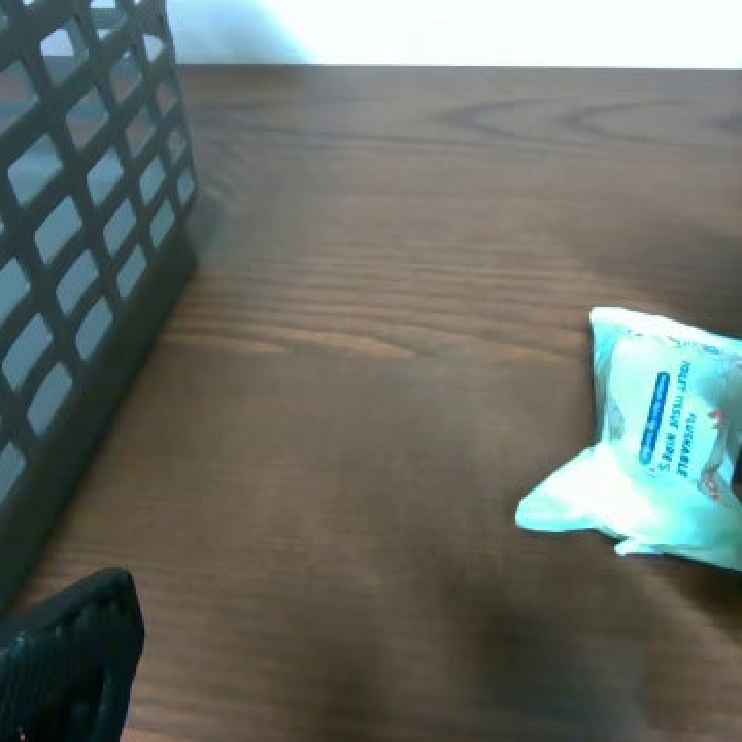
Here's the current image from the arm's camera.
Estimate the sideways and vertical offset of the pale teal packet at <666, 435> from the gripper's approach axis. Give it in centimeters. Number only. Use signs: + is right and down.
[+7, +5]

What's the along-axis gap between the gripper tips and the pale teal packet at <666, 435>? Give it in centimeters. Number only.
13

